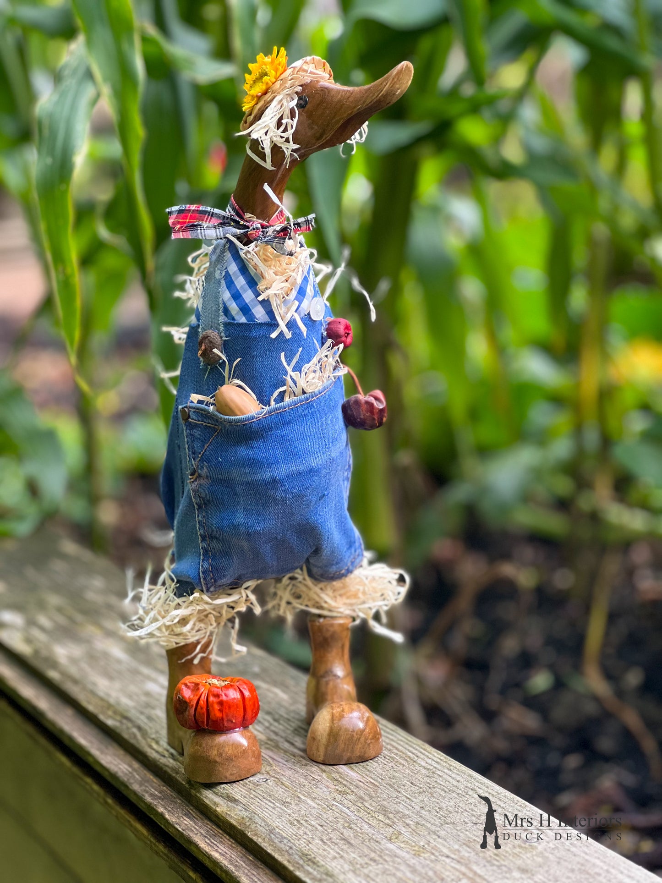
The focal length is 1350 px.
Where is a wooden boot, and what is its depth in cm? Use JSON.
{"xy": [337, 699], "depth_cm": 82.0}
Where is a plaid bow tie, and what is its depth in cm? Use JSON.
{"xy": [235, 226], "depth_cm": 75.8}
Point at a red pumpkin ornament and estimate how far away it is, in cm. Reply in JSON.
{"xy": [216, 703], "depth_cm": 76.2}
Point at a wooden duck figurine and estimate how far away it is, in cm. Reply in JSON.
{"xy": [251, 200], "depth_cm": 75.9}
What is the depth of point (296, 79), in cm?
72.9
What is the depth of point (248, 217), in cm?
75.6
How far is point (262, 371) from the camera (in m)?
0.749
